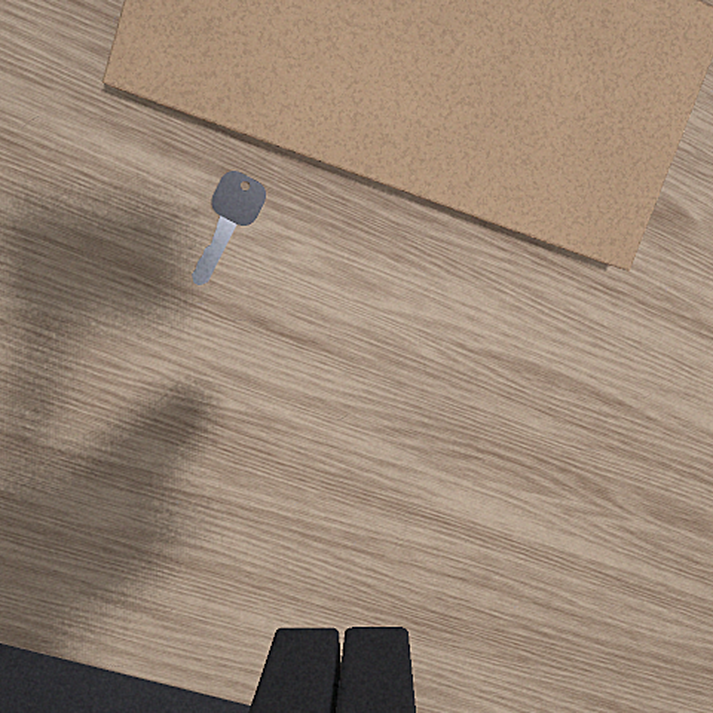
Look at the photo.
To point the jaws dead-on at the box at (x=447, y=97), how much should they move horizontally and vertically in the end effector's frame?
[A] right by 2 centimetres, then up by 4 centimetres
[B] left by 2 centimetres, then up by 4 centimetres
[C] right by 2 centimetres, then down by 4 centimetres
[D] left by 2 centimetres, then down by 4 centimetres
[A]
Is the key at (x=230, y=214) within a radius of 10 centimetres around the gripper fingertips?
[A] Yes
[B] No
[B]
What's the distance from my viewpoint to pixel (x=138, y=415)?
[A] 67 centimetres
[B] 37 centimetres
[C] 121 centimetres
[B]
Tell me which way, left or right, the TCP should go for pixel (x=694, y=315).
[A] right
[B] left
[A]
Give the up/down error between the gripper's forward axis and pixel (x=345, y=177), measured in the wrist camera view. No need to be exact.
up by 1 centimetre
